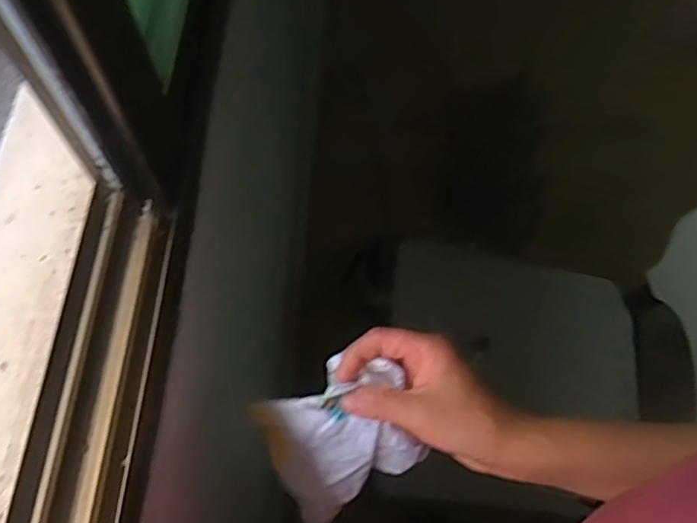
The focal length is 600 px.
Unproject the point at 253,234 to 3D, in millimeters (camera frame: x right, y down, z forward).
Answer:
(-206, -60, 1281)

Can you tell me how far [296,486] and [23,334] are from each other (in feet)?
0.782

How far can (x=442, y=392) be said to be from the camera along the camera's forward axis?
0.401 metres

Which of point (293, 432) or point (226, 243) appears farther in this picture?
point (226, 243)

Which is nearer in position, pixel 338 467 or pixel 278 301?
pixel 338 467

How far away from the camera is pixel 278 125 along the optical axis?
3.742 ft

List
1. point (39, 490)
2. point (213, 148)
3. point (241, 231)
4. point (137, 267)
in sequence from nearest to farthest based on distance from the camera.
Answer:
point (39, 490) → point (137, 267) → point (213, 148) → point (241, 231)

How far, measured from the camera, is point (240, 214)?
1253mm

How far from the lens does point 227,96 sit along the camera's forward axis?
108.7 cm

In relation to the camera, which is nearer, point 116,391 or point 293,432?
point 116,391

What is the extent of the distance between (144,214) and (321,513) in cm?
27.0

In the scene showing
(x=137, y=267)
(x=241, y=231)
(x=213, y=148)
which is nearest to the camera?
(x=137, y=267)

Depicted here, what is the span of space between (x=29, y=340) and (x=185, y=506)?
0.756 m

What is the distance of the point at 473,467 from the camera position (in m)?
0.420

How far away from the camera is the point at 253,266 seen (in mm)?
1310

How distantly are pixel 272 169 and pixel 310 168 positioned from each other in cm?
7.6

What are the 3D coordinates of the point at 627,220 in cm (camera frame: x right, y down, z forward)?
(75.7, -11.6, 173.2)

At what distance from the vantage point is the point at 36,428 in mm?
359

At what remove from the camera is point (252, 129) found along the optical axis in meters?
1.145

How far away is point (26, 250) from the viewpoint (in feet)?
1.349

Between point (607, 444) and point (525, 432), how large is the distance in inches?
1.99

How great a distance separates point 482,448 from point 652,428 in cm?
10.9

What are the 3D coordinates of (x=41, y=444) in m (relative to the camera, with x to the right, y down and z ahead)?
(-0.188, 0.111, 0.357)
